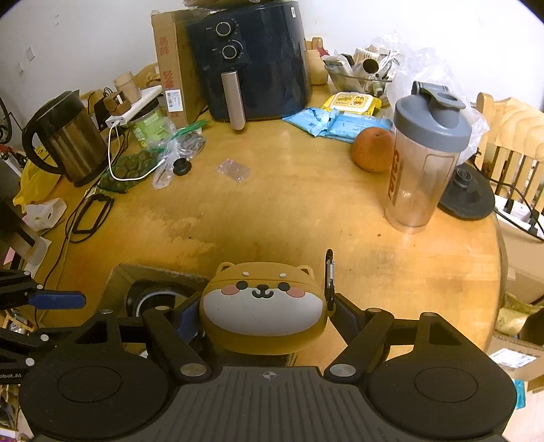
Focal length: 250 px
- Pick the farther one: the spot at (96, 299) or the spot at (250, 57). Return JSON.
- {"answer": "spot at (250, 57)"}
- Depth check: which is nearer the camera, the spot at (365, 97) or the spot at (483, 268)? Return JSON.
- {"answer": "spot at (483, 268)"}
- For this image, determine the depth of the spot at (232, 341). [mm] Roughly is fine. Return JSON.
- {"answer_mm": 103}
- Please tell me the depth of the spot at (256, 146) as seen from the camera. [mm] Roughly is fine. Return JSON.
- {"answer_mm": 508}
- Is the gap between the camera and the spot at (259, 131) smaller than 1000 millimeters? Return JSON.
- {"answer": true}
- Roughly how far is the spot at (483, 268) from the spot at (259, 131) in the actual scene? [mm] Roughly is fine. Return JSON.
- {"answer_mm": 518}
